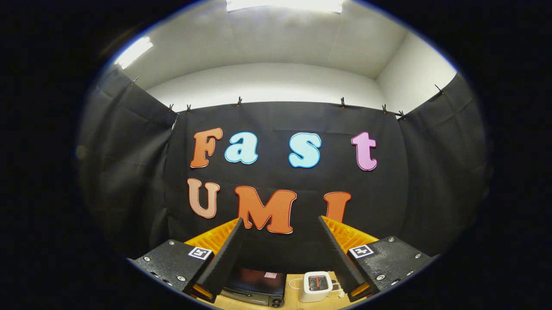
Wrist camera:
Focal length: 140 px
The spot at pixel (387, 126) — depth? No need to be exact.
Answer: about 31 in
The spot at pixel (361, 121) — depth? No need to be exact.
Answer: about 33 in
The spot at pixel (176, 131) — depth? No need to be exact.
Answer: about 40 in
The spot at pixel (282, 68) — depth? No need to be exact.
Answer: about 65 in
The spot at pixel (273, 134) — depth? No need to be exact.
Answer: about 34 in
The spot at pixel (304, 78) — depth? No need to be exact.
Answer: about 63 in
